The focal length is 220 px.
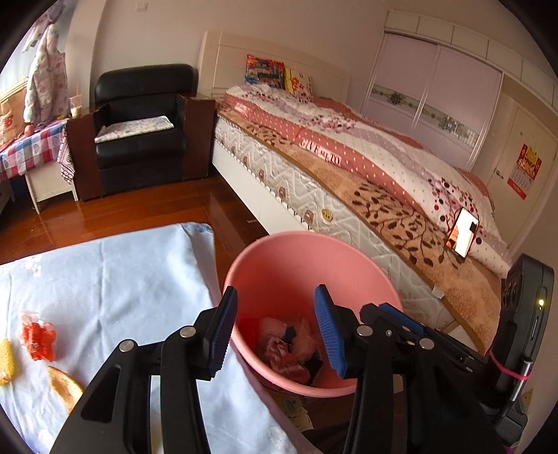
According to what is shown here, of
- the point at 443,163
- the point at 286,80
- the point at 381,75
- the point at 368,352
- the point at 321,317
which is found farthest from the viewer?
the point at 381,75

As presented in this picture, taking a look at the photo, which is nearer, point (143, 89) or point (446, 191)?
point (446, 191)

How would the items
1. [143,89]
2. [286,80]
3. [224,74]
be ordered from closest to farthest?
[143,89] → [224,74] → [286,80]

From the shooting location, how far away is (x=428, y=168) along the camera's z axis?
580 millimetres

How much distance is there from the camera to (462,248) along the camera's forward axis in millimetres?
408

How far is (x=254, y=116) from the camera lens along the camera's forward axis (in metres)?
0.909

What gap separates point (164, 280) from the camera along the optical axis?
9.37 inches

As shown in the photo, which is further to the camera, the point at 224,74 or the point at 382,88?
the point at 382,88

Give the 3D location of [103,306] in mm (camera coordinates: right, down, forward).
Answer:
(-208, 83, 185)

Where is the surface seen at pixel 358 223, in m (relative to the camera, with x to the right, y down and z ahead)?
(0.219, -0.037, 0.553)

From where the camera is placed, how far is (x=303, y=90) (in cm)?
168.9

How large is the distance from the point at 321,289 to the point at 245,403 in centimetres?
14.2

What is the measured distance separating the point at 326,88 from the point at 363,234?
2196 mm

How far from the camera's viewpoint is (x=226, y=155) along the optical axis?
113.7 centimetres

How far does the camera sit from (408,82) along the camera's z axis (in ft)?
6.082

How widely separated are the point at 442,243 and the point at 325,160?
436 millimetres

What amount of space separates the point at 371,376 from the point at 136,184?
141.0 centimetres

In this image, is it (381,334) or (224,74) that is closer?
(381,334)

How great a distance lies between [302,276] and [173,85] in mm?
1697

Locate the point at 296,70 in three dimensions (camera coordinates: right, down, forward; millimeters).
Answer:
(184, -1630, 1640)

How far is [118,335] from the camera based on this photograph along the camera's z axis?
0.555 ft

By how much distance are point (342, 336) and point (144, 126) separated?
55.47 inches

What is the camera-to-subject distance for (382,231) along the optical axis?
1.578ft
